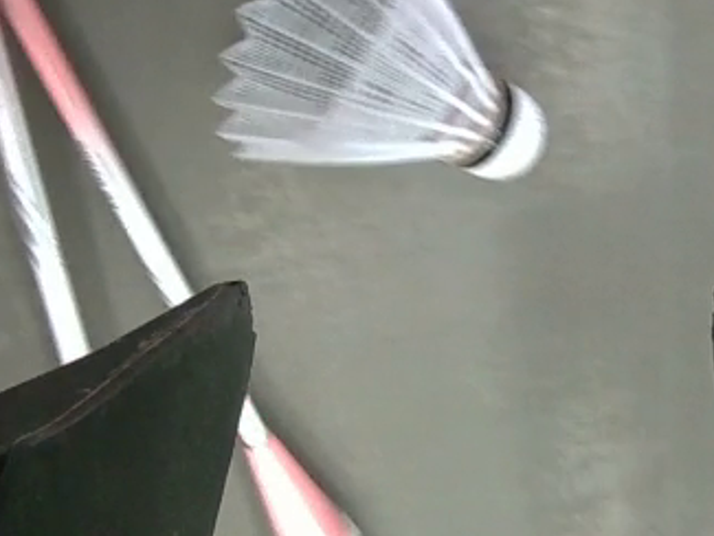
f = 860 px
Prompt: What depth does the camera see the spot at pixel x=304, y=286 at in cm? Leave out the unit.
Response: 25.1

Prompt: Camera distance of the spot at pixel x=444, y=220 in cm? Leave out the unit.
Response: 25.1

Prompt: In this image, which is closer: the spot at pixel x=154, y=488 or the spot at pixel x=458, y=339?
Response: spot at pixel x=154, y=488

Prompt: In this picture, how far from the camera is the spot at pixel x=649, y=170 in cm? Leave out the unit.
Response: 25.5

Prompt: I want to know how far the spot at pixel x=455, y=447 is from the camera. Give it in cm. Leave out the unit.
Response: 28.6

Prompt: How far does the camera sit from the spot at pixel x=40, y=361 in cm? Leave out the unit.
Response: 24.5

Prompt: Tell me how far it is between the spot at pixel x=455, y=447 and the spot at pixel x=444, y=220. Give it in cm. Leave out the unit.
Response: 8.1

